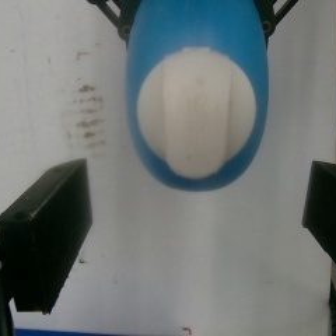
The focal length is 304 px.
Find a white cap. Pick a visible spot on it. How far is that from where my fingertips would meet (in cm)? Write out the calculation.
Where the fingertips would meet: at (195, 185), depth ≈ 11.2 cm
White cap: at (196, 119), depth ≈ 7.7 cm
Ahead = object depth - fingertip depth = 7.7 - 11.2 = -3.5 cm
Right of the fingertips ≈ -0.3 cm
Down from the fingertips ≈ -1.9 cm
Total distance = √(ahead² + right² + down²) = √((-3.5)² + (-0.3)² + (-1.9)²) = 4.0 cm
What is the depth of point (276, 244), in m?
0.302
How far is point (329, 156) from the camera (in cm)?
28.6
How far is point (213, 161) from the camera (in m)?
0.078
